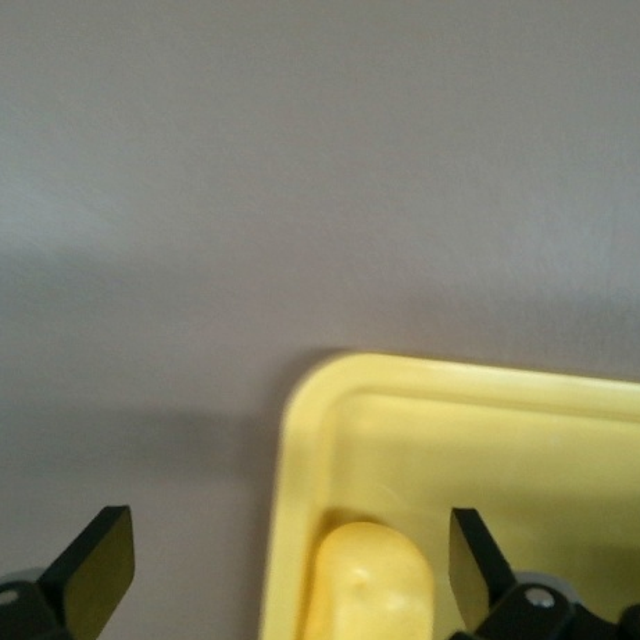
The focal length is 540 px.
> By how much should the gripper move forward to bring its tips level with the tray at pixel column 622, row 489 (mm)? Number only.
100
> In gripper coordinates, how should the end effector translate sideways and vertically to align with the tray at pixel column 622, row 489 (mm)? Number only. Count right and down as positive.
158, 21
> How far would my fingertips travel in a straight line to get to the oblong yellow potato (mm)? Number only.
100
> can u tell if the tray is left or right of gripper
right
